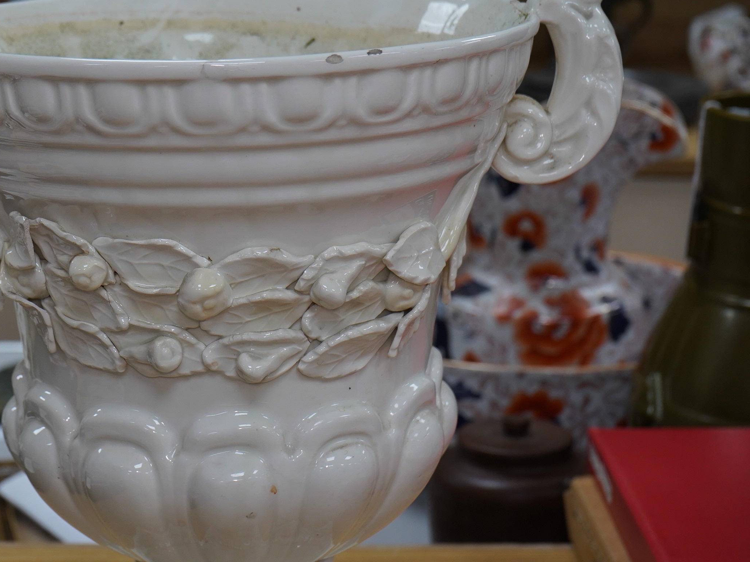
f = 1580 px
Which is nearer in depth, the large cream glazed urn or the blurred ceramic object in background at (x=561, y=257)?
Answer: the large cream glazed urn
Between the blurred ceramic object in background at (x=561, y=257) and the large cream glazed urn at (x=221, y=210), how far is it, in cm?
Answer: About 49 centimeters, straight-line.
